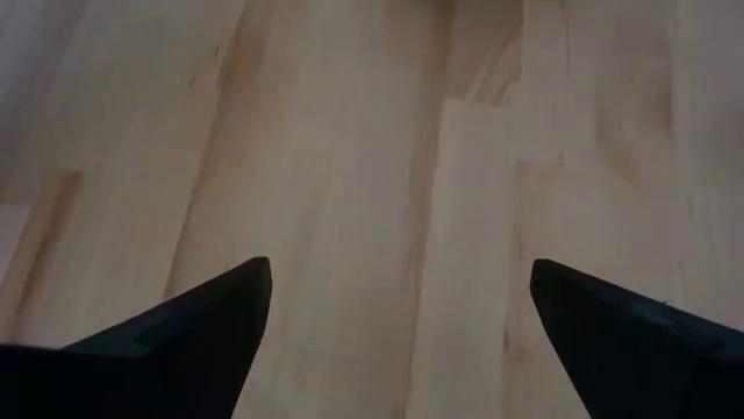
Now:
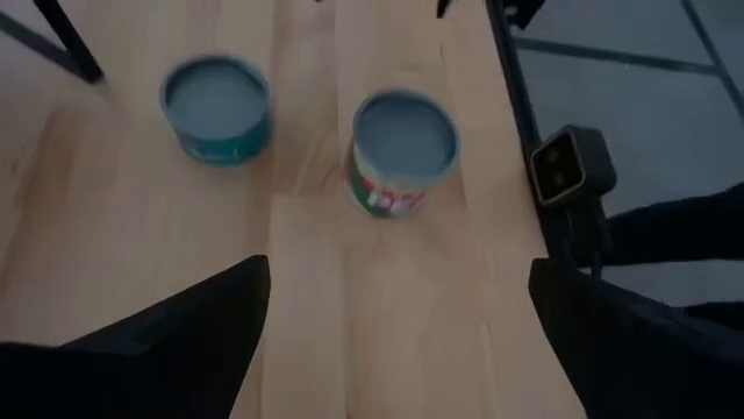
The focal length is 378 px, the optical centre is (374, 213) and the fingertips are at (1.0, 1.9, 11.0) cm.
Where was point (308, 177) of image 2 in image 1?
[484, 85]
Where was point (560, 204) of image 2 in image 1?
out of view
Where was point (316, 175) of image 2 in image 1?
[493, 86]
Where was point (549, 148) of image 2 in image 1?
out of view
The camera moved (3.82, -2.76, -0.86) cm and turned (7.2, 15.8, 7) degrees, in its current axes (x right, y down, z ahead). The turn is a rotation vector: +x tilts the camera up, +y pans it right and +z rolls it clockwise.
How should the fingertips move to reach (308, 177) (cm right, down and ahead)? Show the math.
In image 1: (484, 85)
Lens distortion: small
Corrected for the turn = (484, 85) rotated by (-7.2, -15.8, -7) degrees = (363, 134)
Disparity in x = 363 - 308 = 55 px
Pixels from centre = 363 - 374 = -11 px
Depth = (focal length · move right - pixels from centre · move ahead) / disparity = (378 · 3.82 - (-11) · (-0.86)) / 55 = (1443.96 - 9.46) / 55 = 1434.5 / 55 = 26.1 cm
Right of the camera = (x - centre x) · depth / focal length = (308 - 374) · 26.1 / 378 = -4.6 cm
Down from the camera = (y - centre y) · depth / focal length = (177 - 213) · 26.1 / 378 = -2.5 cm
From the fingertips = (right, down, depth) - fingertips = (-4.6, -2.5, 26.1) - (1.0, 1.9, 11.0) = (-5.6, -4.4, 15.1) cm
Between the fingers? no
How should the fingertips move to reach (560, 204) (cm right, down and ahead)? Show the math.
In image 1: out of view, so can't triangulate
Estimated depth ≈ 26.1 cm
Right of the camera ≈ 13.0 cm
Down from the camera ≈ -0.6 cm
From the fingertips = (right, down, depth) - fingertips = (13.0, -0.6, 26.1) - (1.0, 1.9, 11.0) = (12.0, -2.5, 15.1) cm
Between the fingers? no
